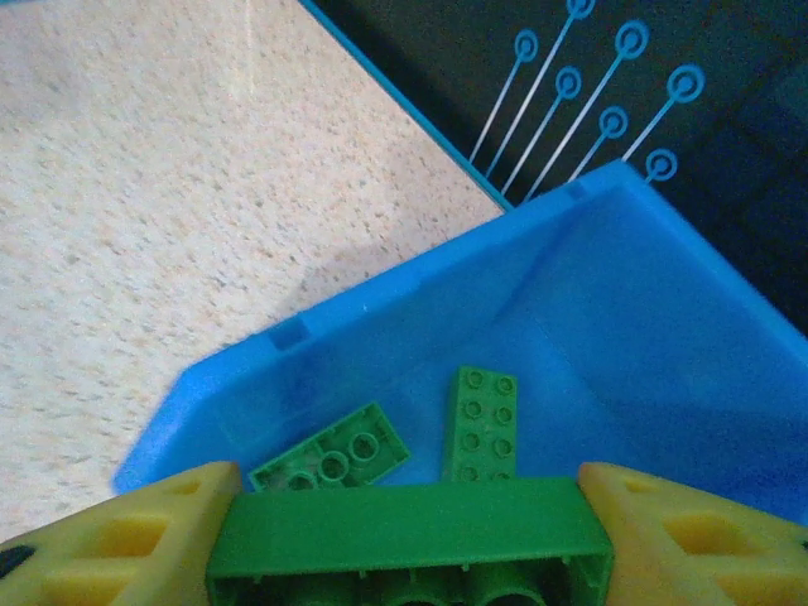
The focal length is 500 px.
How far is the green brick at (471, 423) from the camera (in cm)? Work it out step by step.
Physical size ~ 3.4 cm
Opposite edges: (447, 423), (515, 424)
Size in pixels = sqrt((515 - 447)**2 + (424 - 423)**2) = 68 px
Depth = focal length * physical size / size in pixels = 500 * 3.4 / 68 = 25.0 cm
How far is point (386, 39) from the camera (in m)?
0.392
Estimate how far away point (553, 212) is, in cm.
19.9
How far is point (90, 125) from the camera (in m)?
0.307
